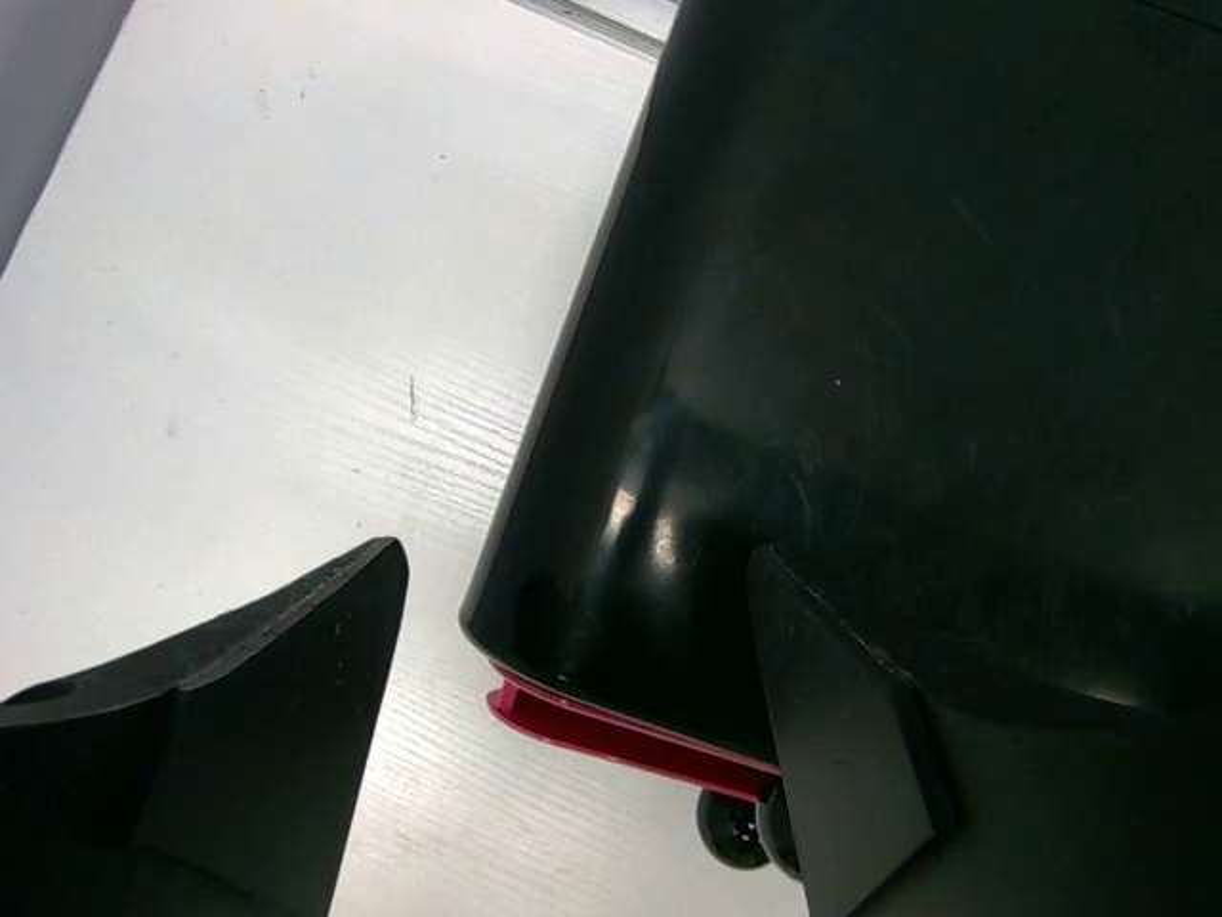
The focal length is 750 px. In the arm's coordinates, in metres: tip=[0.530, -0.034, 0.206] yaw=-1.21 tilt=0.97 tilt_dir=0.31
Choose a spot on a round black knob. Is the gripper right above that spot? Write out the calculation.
Round black knob: pixel (728, 826)
Where the gripper would land: (575, 555)
Error right in the picture ≈ 0.051 m
Error up in the picture ≈ -0.086 m
Picture right, in the arm's axes = (cos(yaw), sin(yaw)) = (cos(-1.21), sin(-1.21)) = (0.353, -0.936)
Picture up, in the arm's axes = (-sin(yaw), cos(yaw)) = (0.936, 0.353)
Move = error right × picture right + error up × picture up = 0.051 × (0.353, -0.936) + (-0.086) × (0.936, 0.353) = (-0.062, -0.078) m
New position = tip + move = (0.530, -0.034) + (-0.062, -0.078) = (0.468, -0.112) m
Distance to move = √((-0.062)² + (-0.078)²) = 0.100 m
Lined up (within 0.02 m)? 0.100 ≥ 0.02, so no
